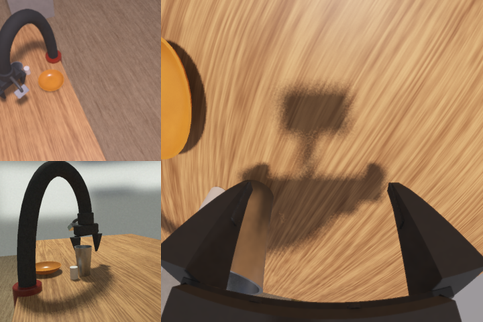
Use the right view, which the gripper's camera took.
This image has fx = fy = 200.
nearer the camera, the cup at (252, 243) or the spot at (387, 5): the spot at (387, 5)
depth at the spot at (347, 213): 23 cm
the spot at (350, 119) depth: 17 cm
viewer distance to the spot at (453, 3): 10 cm
